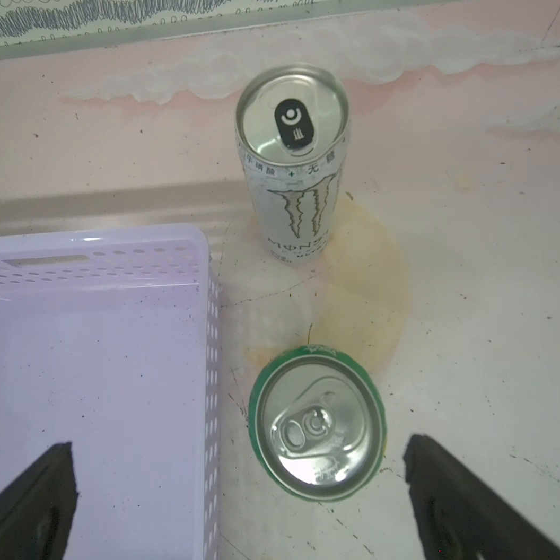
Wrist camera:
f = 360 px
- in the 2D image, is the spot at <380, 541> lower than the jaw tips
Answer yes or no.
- Yes.
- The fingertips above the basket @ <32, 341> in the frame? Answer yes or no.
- No.
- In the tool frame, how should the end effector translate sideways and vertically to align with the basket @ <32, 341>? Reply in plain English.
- In the gripper's own frame, pointing the fingers straight at the basket @ <32, 341> calls for a shift of 7 inches to the left and 5 inches down.
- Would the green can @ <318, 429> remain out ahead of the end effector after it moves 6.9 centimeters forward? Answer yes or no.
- no
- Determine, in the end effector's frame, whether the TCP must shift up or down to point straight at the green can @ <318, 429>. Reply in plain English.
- For pointing at the green can @ <318, 429>, the required vertical shift in the gripper's own frame is down.
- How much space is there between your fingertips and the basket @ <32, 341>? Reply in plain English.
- From the end effector fingertips to the basket @ <32, 341> it is 11 inches.
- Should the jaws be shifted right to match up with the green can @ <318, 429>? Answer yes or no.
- yes
